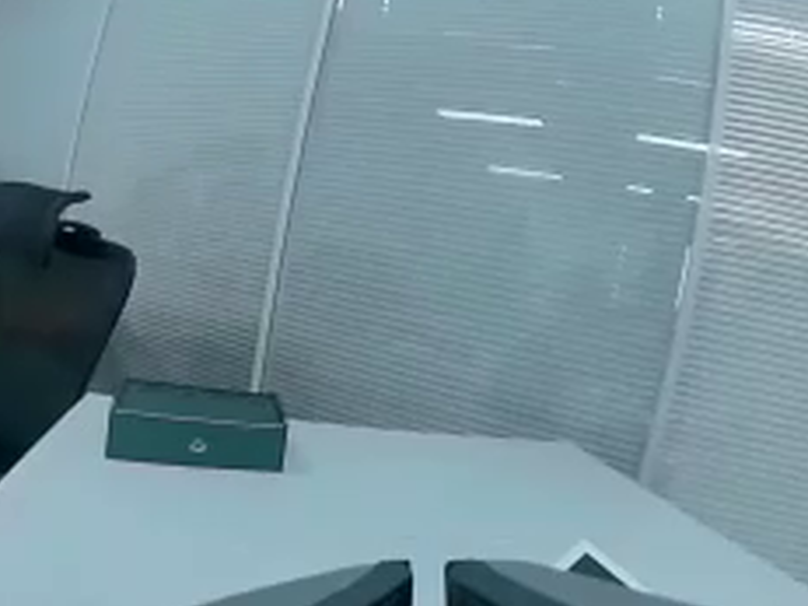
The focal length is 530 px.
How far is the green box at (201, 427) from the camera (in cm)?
70.3
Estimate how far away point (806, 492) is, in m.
1.026
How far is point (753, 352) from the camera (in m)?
1.076
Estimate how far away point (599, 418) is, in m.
1.194
